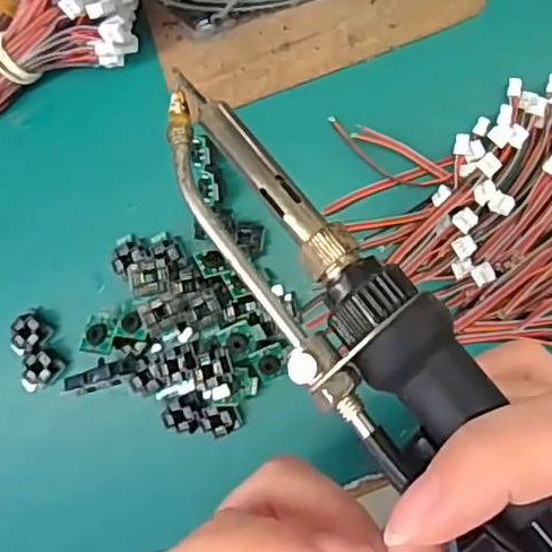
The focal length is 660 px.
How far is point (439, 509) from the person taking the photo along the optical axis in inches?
4.95

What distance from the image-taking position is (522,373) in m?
0.181

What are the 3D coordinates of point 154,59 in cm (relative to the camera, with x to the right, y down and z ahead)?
(-5.4, -9.8, 30.0)

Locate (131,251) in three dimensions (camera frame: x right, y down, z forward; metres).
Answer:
(-0.059, -0.013, 0.303)

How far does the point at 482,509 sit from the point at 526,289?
0.150 m

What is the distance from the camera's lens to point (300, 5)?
0.281m

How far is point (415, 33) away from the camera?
10.53 inches

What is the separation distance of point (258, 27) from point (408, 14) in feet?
0.224

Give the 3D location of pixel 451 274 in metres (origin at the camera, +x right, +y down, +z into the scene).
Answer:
(0.072, 0.000, 0.265)

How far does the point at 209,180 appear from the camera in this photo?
286 millimetres

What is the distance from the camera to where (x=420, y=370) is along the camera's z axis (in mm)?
140

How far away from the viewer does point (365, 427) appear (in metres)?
0.141

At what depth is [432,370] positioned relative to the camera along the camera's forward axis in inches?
5.54

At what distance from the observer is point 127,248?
0.999 ft
